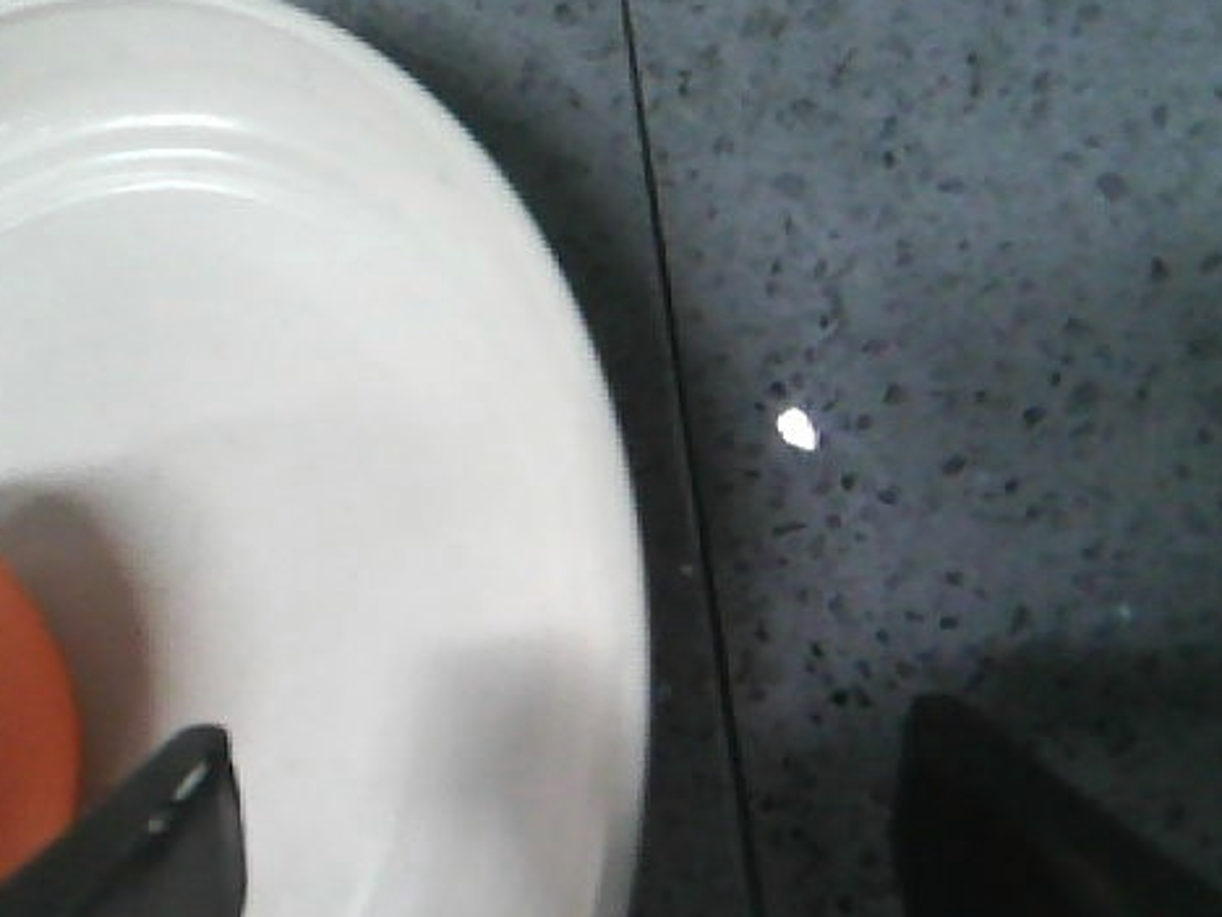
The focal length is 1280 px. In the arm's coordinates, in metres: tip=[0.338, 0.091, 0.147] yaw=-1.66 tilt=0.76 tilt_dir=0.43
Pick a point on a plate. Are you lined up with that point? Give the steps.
Plate: at (129, 283)
Going straight down, the gripper lands at: (616, 809)
Error right in the picture ≈ -0.085 m
Error up in the picture ≈ 0.079 m
Picture right, in the arm's axes = (cos(yaw), sin(yaw)) = (cos(-1.66), sin(-1.66)) = (-0.089, -0.996)
Picture up, in the arm's axes = (-sin(yaw), cos(yaw)) = (0.996, -0.089)
Move = error right * picture right + error up * picture up = -0.085 * (-0.089, -0.996) + 0.079 * (0.996, -0.089) = (0.086, 0.078) m
New position = tip + move = (0.338, 0.091) + (0.086, 0.078) = (0.424, 0.169) m
Distance to move = sqrt(0.086^2 + 0.078^2) = 0.116 m
Lined up (within 0.02 m)? 0.116 >= 0.02, so no
